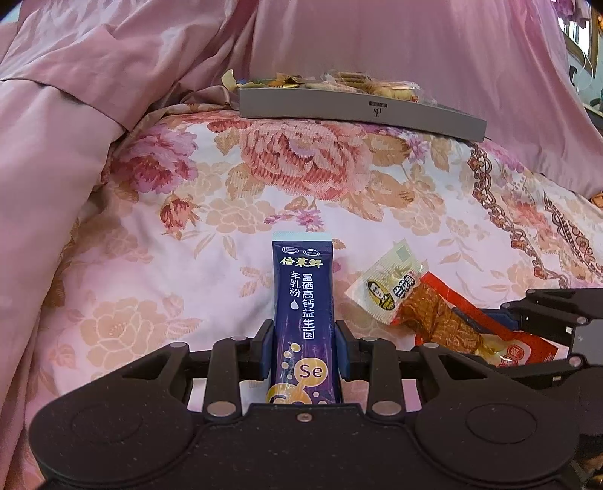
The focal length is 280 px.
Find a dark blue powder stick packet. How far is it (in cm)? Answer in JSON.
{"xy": [303, 301], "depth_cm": 14.8}
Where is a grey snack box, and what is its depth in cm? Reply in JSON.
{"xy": [361, 109], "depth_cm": 29.6}
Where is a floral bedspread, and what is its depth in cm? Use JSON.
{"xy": [301, 169], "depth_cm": 29.5}
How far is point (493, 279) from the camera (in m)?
0.23
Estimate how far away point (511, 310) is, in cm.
14.9
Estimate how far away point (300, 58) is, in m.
0.44
